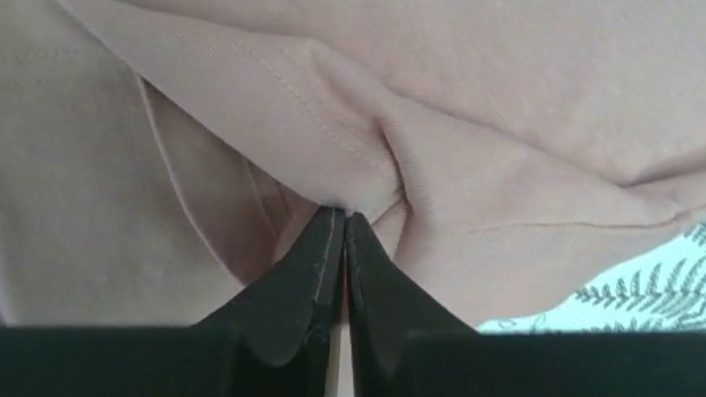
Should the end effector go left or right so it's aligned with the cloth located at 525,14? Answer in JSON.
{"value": "right"}

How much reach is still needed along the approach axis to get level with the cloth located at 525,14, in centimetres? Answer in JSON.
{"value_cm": 5.4}

